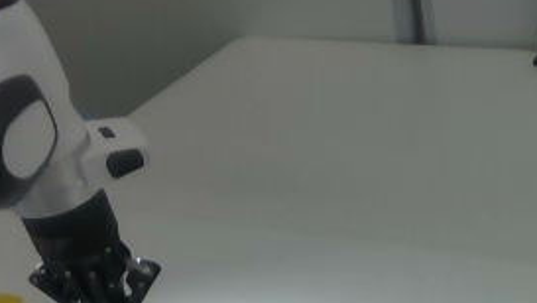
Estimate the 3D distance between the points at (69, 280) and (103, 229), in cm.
7.1
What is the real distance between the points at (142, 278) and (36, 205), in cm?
11.9
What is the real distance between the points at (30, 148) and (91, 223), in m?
0.136
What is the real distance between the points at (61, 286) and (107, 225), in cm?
10.3
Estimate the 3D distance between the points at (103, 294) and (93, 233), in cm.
7.4
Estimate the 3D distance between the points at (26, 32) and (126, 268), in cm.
23.8
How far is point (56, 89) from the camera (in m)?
0.967
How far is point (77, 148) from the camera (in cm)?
99.9
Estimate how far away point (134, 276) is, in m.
1.088
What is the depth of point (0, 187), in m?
0.895
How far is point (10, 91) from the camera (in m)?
0.904
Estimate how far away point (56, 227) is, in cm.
102.6
